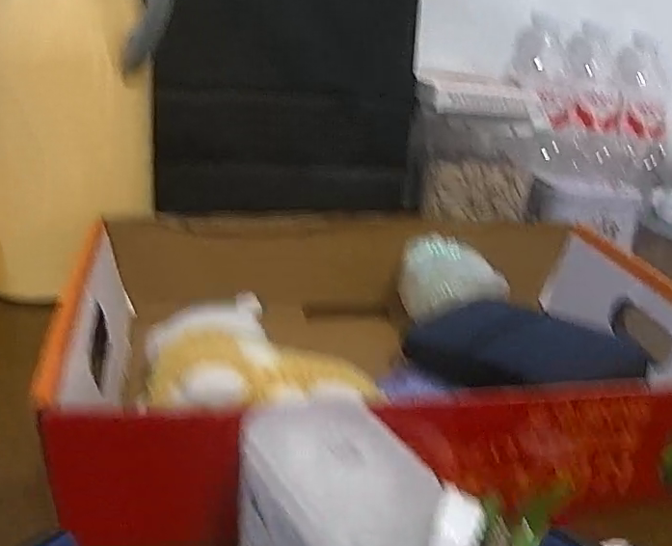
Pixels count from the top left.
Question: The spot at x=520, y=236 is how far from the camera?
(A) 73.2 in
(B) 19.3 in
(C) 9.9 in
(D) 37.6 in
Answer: (B) 19.3 in

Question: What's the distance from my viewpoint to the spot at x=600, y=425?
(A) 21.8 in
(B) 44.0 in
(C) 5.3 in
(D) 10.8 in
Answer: (D) 10.8 in

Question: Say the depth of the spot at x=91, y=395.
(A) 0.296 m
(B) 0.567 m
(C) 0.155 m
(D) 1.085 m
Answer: (A) 0.296 m

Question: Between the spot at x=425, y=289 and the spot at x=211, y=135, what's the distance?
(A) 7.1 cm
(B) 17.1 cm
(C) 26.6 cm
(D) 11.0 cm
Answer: (C) 26.6 cm

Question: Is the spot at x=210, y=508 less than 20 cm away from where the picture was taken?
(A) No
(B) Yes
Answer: (A) No

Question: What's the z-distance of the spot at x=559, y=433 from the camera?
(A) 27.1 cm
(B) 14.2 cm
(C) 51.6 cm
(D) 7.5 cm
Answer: (A) 27.1 cm

